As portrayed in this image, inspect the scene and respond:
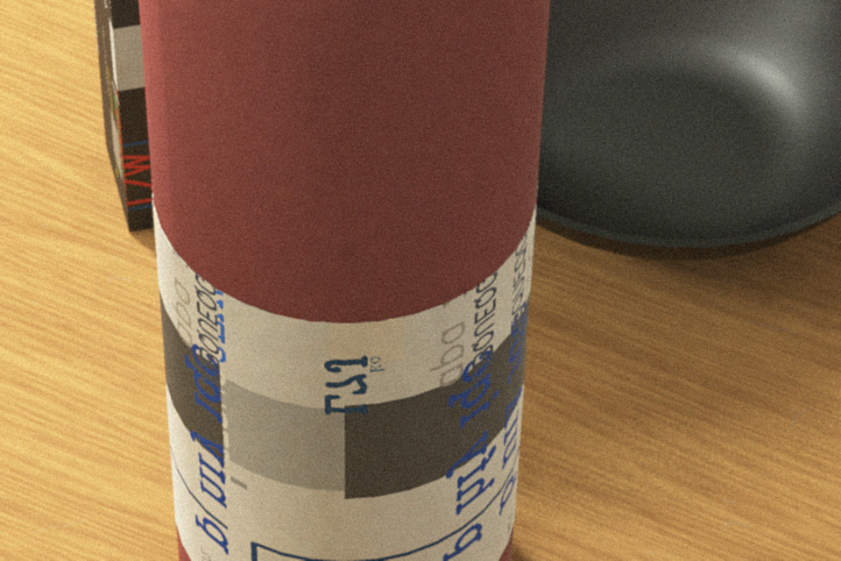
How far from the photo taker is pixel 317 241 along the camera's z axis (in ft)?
1.965

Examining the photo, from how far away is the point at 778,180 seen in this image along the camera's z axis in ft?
2.836

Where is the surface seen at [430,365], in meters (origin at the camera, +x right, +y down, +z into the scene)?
(0.002, 0.019, 0.635)

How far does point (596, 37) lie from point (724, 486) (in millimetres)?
178

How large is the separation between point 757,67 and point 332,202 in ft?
1.090

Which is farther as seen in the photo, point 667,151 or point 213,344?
point 667,151

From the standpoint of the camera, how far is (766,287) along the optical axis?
33.04 inches

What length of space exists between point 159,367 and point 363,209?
0.234m

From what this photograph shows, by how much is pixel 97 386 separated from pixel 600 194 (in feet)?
0.542

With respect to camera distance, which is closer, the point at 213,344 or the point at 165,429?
the point at 213,344

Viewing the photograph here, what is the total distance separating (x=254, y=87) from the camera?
0.571 m

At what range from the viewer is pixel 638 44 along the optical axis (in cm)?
90.2

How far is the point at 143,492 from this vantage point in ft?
2.566

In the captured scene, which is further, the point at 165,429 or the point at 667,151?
the point at 667,151

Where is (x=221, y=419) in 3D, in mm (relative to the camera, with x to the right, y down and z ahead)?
(-46, 32, 656)

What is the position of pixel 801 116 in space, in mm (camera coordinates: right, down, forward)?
(118, -51, 879)

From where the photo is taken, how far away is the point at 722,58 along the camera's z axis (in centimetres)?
89.9

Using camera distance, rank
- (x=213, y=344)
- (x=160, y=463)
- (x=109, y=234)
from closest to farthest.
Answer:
(x=213, y=344), (x=160, y=463), (x=109, y=234)

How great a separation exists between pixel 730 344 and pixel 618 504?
0.070 meters

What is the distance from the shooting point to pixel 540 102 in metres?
0.617

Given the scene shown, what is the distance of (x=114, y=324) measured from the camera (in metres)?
0.824

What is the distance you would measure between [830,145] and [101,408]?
23.8 centimetres

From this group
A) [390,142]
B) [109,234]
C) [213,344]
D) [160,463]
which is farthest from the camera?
[109,234]
